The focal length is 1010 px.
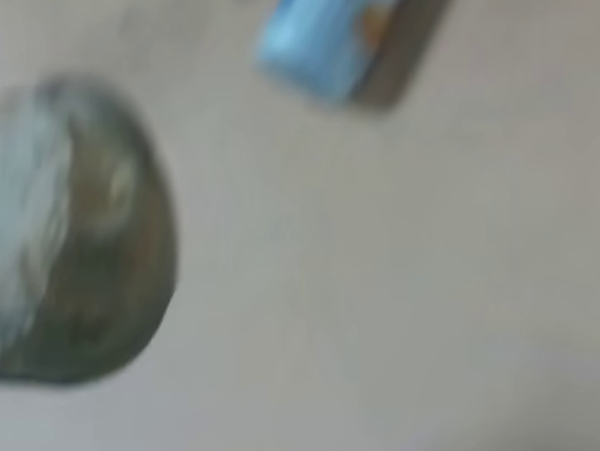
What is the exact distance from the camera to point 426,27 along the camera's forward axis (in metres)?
0.495

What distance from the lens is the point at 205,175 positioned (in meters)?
0.544

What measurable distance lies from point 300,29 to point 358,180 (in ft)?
0.245

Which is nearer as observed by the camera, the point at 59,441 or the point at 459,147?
the point at 459,147

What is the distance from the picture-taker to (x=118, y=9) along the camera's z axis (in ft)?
2.181

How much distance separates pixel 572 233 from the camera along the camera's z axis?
0.403 metres

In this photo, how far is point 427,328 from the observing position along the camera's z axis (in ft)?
1.383

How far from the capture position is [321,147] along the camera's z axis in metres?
0.502

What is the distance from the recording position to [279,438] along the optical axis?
0.441 m

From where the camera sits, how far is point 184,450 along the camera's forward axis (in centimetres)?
46.9

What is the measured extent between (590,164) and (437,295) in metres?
0.079

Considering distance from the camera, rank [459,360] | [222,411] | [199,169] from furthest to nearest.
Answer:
[199,169], [222,411], [459,360]

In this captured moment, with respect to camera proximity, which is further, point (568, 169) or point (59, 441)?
point (59, 441)

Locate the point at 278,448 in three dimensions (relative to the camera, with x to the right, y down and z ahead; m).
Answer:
(-0.009, 0.098, 0.439)

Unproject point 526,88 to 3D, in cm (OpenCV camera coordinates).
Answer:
(9.7, -5.8, 44.4)

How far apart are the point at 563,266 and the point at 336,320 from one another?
0.103 metres

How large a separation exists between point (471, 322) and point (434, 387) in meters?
0.030
